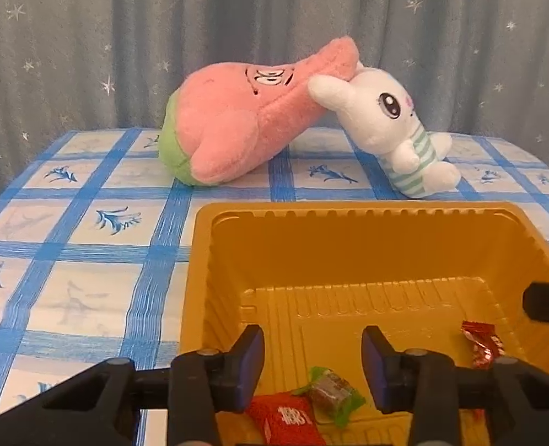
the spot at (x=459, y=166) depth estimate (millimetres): 536
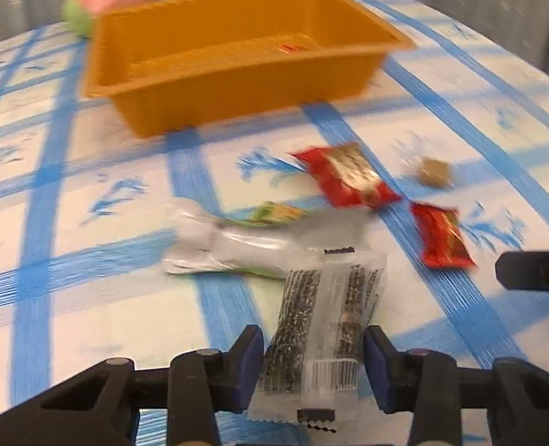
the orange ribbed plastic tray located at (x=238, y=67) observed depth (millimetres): 280
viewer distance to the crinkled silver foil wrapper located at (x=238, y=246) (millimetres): 212
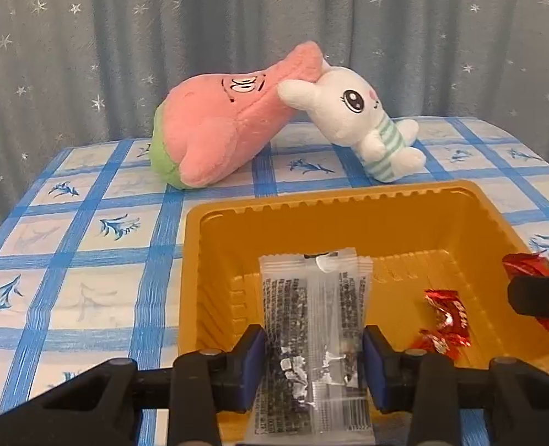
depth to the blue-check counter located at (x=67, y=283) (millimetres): 373
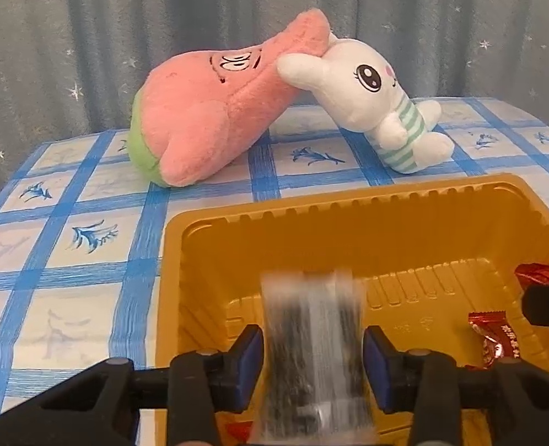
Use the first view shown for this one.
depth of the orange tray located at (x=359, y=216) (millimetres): 302
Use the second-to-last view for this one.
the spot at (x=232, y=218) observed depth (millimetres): 347
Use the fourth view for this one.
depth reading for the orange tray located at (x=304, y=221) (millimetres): 274
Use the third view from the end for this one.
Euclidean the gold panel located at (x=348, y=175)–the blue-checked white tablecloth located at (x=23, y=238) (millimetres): 221
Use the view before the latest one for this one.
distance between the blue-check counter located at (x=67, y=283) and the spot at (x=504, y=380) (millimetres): 395
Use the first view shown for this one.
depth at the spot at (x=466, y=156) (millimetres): 571
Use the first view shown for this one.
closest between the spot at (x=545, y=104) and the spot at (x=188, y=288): spot at (x=188, y=288)
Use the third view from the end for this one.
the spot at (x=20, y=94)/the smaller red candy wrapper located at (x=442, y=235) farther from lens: spot at (x=20, y=94)
